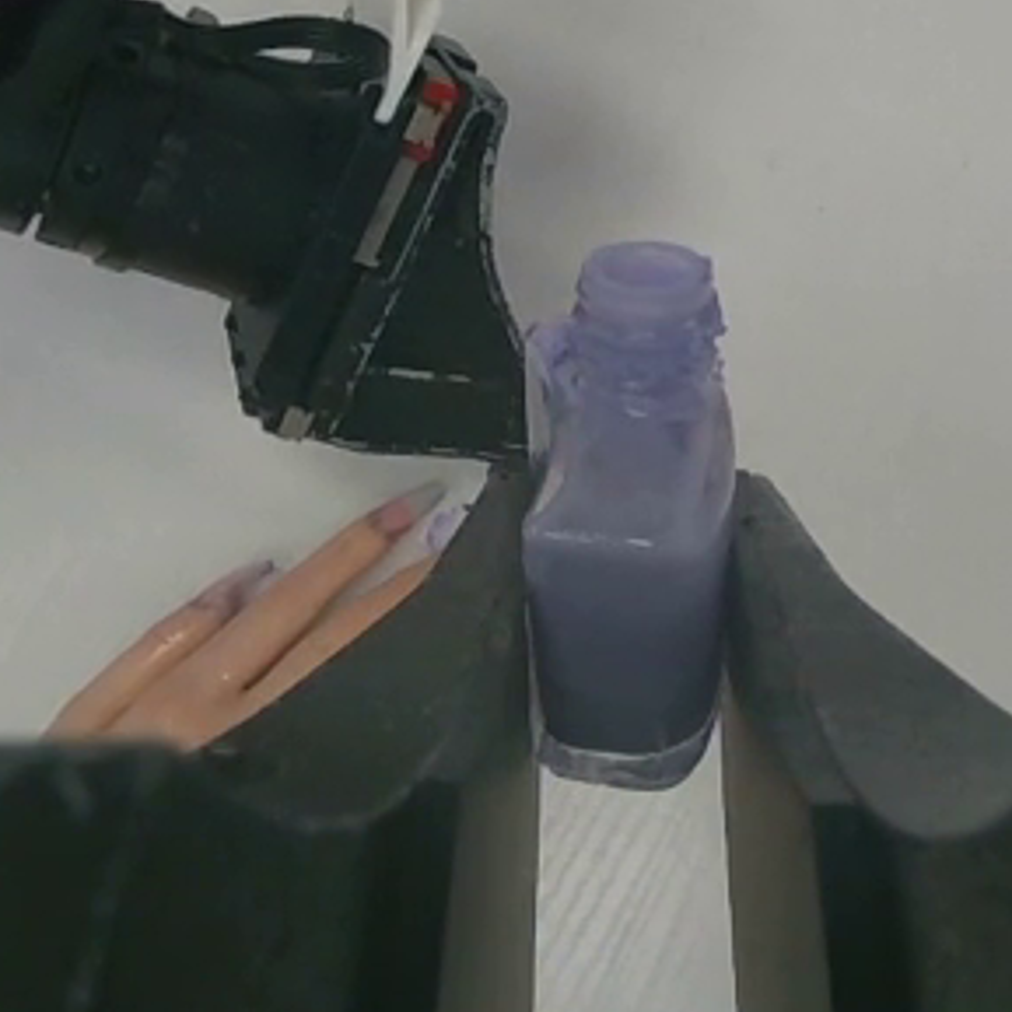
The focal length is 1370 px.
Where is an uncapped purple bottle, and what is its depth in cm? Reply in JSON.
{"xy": [632, 555], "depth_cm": 11.6}
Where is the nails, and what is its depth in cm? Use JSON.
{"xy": [418, 502], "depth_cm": 42.3}
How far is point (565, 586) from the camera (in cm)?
11.8
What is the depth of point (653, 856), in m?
0.380
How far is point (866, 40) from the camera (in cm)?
48.6
